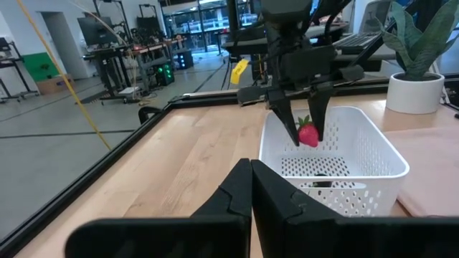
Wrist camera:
longest extent of the strawberry at (308, 133): 46 millimetres
measured depth of the strawberry at (308, 133): 331 millimetres
breadth of the strawberry at (308, 133): 26 millimetres
